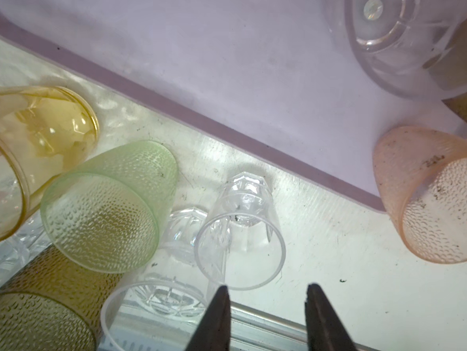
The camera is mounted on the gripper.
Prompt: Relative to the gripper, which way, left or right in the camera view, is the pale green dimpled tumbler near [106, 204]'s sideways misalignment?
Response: left

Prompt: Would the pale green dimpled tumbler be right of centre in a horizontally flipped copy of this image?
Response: yes

